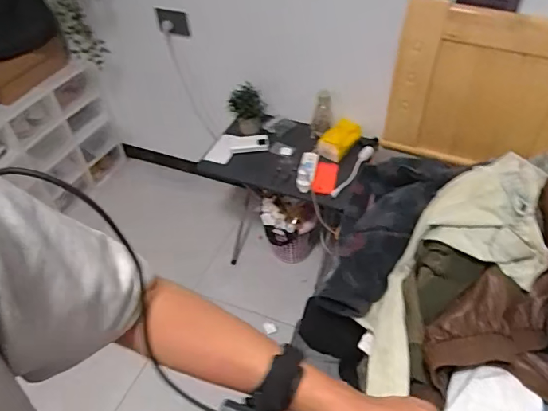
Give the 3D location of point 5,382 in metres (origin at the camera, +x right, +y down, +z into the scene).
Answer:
(-0.185, 0.124, 0.330)

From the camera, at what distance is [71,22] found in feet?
5.952

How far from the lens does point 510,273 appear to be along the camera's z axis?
34.65 inches

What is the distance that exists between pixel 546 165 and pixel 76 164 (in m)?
2.078

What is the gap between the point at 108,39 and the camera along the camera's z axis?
74.84 inches

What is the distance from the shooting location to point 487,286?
33.51 inches

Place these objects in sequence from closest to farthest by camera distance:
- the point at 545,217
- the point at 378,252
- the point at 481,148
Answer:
the point at 545,217, the point at 378,252, the point at 481,148

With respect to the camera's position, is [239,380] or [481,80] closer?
[239,380]

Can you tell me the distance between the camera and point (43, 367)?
40.0cm

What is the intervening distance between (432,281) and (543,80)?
719 millimetres

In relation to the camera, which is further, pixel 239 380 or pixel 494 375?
pixel 494 375

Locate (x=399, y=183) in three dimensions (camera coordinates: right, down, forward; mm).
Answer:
(371, -64, 1285)

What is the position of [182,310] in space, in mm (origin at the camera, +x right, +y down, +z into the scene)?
(-87, 103, 448)

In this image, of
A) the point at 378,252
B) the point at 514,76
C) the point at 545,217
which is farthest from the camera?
the point at 514,76

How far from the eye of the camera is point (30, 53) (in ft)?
6.205

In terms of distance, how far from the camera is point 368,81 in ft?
5.048

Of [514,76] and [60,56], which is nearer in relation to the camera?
[514,76]

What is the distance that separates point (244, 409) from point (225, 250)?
1.635 meters

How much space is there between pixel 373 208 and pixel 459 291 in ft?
1.257

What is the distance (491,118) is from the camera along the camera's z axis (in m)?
1.329

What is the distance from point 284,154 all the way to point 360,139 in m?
0.287

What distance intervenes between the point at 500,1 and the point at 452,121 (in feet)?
1.165

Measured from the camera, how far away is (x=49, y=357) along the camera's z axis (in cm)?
38.5
